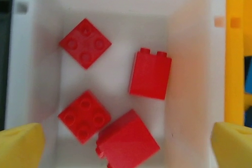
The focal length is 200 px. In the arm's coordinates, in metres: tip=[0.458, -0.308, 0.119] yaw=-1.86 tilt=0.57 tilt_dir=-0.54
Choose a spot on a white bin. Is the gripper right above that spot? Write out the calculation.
White bin: at (195, 38)
Spot straight below the gripper: (111, 106)
Offset right in the picture ≈ 0.051 m
Offset up in the picture ≈ 0.053 m
Picture right, in the arm's axes = (cos(yaw), sin(yaw)) = (cos(-1.86), sin(-1.86)) = (-0.285, -0.958)
Picture up, in the arm's axes = (-sin(yaw), cos(yaw)) = (0.958, -0.285)
Move = offset right × picture right + offset up × picture up = 0.051 × (-0.285, -0.958) + 0.053 × (0.958, -0.285) = (0.036, -0.064) m
Target = tip + move = (0.458, -0.308) + (0.036, -0.064) = (0.494, -0.372) m
Distance to move = √(0.036² + (-0.064)²) = 0.073 m
Lined up (within 0.02 m)? 0.073 ≥ 0.02, so no
